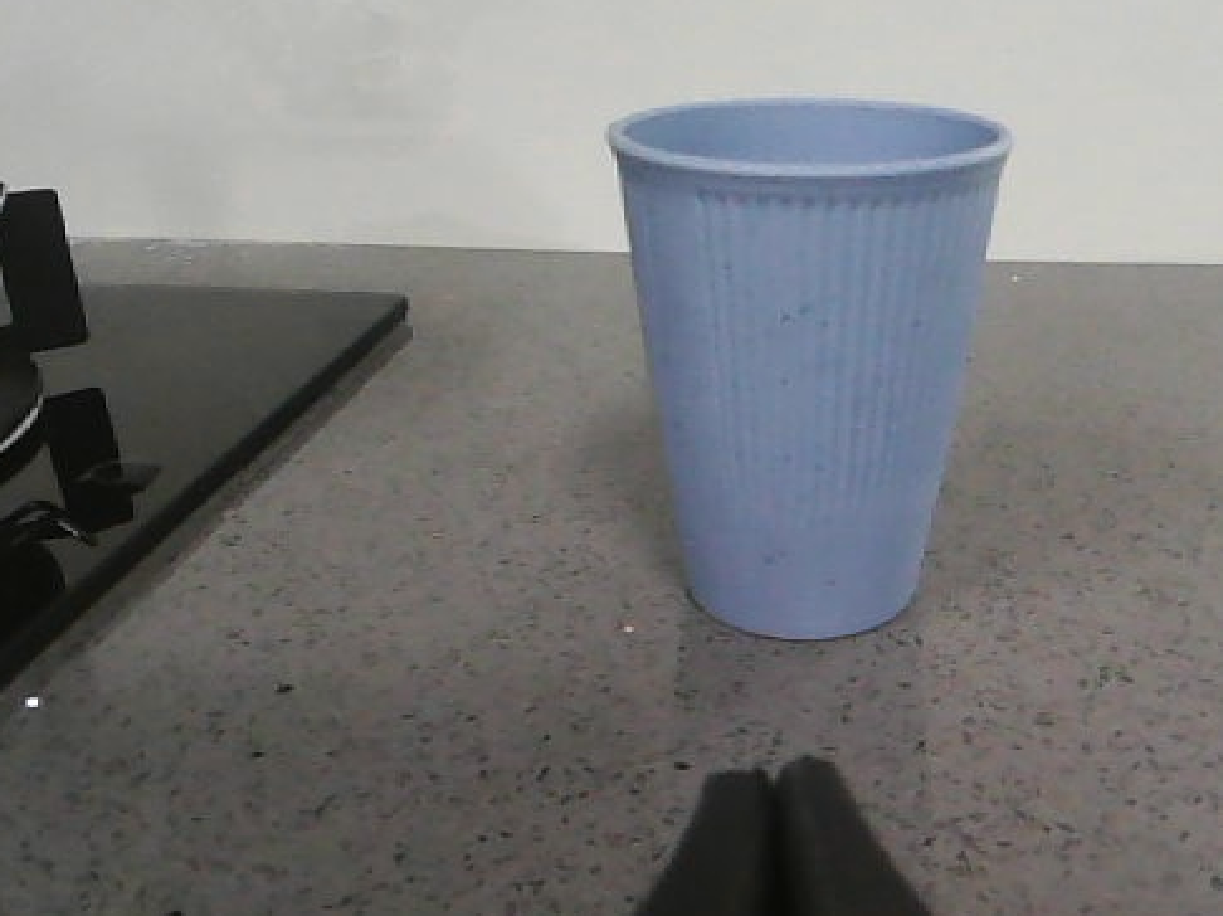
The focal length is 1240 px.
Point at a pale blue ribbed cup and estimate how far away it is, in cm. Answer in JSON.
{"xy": [806, 232], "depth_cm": 22.5}
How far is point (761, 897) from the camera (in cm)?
9.0
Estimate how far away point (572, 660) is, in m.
0.270
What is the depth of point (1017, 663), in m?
0.272
